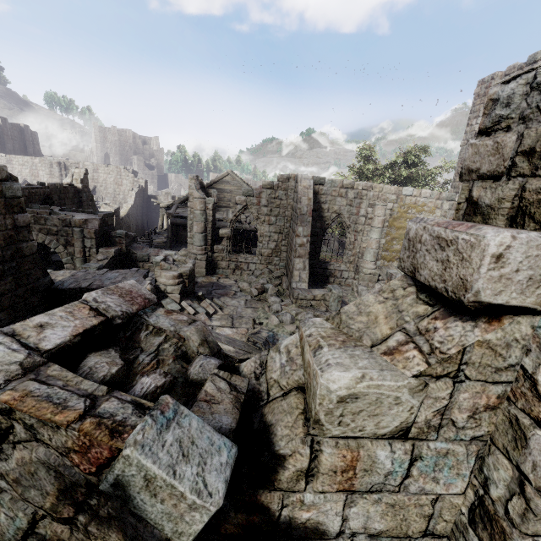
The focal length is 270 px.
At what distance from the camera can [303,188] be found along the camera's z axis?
13.0m

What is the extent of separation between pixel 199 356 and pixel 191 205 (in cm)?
1381

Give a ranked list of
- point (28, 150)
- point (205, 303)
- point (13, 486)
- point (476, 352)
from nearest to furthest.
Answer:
1. point (13, 486)
2. point (476, 352)
3. point (205, 303)
4. point (28, 150)

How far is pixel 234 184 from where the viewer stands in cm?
2288

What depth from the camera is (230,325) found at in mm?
10336

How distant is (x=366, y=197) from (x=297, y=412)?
15.4 m

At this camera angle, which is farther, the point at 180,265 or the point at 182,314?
the point at 180,265

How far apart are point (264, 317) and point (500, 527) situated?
9.59 m

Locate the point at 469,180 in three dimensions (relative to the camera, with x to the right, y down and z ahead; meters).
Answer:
(1.58, -0.71, 2.14)

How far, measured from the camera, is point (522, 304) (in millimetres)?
1478

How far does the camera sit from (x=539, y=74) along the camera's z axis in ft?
5.44

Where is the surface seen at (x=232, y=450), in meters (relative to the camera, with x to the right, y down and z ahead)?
(-0.19, 0.87, 1.31)

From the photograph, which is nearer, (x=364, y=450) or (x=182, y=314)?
(x=364, y=450)

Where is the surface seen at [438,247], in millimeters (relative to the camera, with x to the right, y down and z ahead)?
(1078, -149, 1738)

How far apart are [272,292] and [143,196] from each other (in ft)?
102

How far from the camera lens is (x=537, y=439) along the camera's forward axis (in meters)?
1.49

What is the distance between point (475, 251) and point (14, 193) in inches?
450

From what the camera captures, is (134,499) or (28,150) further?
(28,150)

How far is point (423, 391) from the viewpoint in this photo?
1.61 m

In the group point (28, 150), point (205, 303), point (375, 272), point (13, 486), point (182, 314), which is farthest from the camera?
point (28, 150)

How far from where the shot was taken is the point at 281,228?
15.6m

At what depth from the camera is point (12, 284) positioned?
8469 mm

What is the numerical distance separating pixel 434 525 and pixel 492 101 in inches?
125
